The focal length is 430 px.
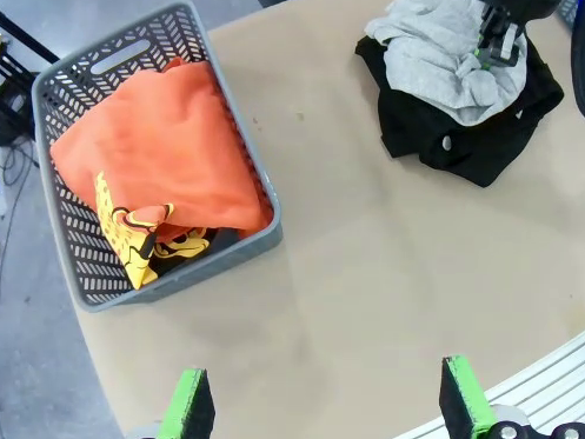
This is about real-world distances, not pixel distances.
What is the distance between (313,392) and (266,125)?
13.19 inches

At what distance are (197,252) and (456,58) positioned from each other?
349mm

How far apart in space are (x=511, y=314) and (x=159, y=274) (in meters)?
0.41

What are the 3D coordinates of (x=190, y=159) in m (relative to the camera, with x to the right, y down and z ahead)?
(-0.098, -0.057, 0.395)

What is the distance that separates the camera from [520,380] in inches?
22.55

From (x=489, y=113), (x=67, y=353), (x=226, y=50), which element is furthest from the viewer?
(x=67, y=353)

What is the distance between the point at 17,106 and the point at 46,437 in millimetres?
1431

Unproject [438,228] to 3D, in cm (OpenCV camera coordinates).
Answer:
(17.6, 1.0, 49.2)

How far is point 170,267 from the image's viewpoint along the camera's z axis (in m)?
0.42

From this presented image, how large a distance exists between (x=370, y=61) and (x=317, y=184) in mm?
170

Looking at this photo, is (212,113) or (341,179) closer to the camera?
(212,113)

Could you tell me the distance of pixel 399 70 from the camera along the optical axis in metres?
0.43

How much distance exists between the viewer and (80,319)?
51.1 centimetres

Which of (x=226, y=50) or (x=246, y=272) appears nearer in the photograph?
(x=246, y=272)

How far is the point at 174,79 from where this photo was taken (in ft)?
1.37

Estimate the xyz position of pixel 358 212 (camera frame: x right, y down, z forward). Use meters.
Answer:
(0.079, -0.009, 0.505)

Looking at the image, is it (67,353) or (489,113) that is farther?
(67,353)

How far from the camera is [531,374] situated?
573 millimetres

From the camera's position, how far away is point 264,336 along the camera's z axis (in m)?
0.49

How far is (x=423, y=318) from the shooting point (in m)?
0.47

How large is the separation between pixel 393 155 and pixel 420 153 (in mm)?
33

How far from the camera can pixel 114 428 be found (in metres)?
1.33

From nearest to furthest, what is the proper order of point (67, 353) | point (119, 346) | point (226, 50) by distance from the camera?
point (119, 346), point (226, 50), point (67, 353)
